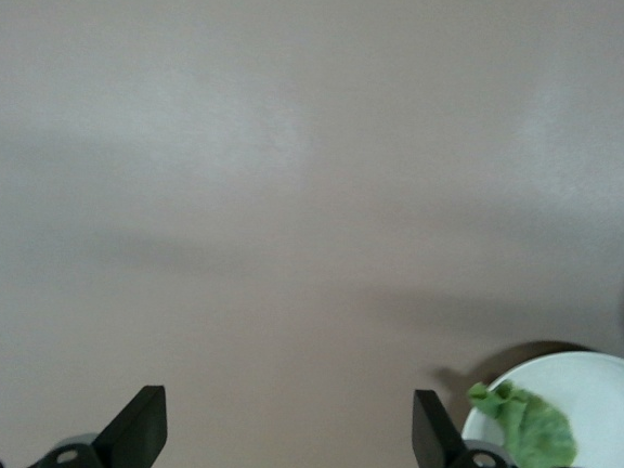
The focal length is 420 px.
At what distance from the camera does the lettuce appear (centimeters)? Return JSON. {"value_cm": 40.0}
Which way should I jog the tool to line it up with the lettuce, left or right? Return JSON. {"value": "right"}
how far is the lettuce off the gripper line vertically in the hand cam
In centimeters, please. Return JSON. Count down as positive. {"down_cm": 12.7}
